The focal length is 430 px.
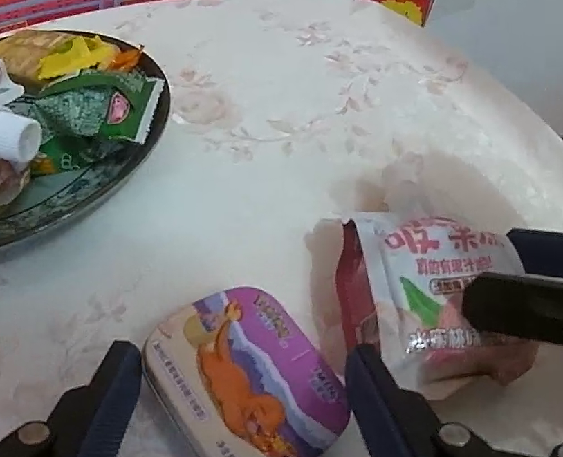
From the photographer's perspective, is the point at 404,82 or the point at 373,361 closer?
the point at 373,361

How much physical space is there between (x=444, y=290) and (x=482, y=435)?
0.058 metres

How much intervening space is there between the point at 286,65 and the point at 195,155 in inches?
4.26

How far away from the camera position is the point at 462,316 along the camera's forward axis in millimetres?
127

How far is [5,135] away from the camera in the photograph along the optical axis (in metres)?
0.109

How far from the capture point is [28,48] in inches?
7.40

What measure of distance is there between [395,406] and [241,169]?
131 millimetres

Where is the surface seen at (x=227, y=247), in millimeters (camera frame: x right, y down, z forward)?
(-21, 7, 163)

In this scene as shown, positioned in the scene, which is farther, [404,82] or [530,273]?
[404,82]

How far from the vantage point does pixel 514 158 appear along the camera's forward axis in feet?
0.805

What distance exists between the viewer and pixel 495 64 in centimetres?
72.8

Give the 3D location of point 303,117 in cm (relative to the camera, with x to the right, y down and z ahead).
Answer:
(1.2, -6.0, 22.6)

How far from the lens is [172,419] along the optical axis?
4.22 inches

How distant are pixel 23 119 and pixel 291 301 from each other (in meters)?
0.112

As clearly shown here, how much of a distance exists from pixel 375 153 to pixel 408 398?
0.151 metres

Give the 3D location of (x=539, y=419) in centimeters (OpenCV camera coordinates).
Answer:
(10.7, 7.5, 13.6)

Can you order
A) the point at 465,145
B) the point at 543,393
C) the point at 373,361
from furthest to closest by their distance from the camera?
the point at 465,145
the point at 543,393
the point at 373,361

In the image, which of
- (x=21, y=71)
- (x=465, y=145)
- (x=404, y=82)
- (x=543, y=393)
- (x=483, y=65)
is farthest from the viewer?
(x=483, y=65)

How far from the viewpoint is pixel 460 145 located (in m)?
0.240

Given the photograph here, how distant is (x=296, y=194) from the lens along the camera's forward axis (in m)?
0.188

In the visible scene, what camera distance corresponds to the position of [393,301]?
0.126 m

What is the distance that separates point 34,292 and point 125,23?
0.742 ft

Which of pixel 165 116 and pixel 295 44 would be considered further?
pixel 295 44
